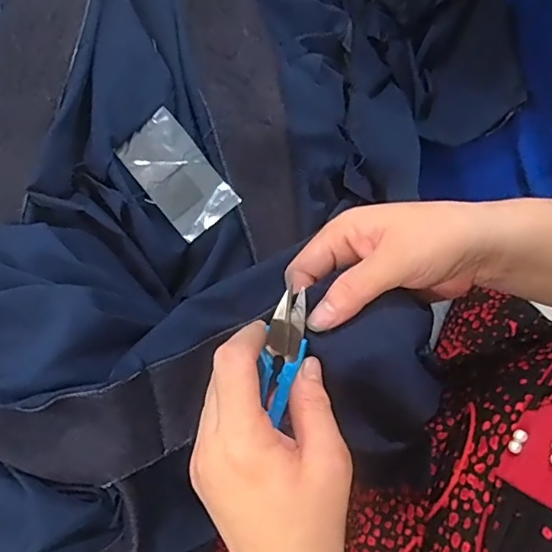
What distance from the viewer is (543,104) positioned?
22.61 inches

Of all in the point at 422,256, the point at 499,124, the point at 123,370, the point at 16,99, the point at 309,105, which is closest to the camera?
the point at 422,256

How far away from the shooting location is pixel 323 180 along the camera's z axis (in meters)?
0.468

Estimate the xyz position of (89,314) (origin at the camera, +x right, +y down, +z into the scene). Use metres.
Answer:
(-0.120, 0.025, 0.342)

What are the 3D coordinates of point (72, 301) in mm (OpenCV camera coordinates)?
(-131, 16, 342)

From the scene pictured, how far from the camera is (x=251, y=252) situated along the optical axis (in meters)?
0.431

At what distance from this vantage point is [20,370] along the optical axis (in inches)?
12.93

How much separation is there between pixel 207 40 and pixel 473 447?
35.5 centimetres

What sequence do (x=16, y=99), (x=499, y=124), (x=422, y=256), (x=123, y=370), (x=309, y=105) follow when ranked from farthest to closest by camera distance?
1. (x=499, y=124)
2. (x=309, y=105)
3. (x=16, y=99)
4. (x=123, y=370)
5. (x=422, y=256)

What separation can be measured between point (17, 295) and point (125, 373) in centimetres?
8.3

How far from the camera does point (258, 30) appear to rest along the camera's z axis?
449 millimetres

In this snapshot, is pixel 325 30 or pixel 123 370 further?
pixel 325 30

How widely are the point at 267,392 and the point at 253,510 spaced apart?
0.072 metres

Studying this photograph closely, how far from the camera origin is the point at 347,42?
55.4cm

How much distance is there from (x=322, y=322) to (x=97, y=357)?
155 millimetres

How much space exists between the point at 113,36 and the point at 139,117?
2.36 inches

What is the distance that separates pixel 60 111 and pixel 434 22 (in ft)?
1.352

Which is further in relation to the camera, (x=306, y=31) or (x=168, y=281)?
(x=306, y=31)

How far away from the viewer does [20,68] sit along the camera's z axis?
15.04 inches

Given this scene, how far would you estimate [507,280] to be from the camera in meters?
0.316

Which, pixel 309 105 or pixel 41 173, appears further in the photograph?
pixel 309 105

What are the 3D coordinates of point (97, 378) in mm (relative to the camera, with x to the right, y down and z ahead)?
(-115, 66, 342)

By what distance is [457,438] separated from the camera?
330 mm
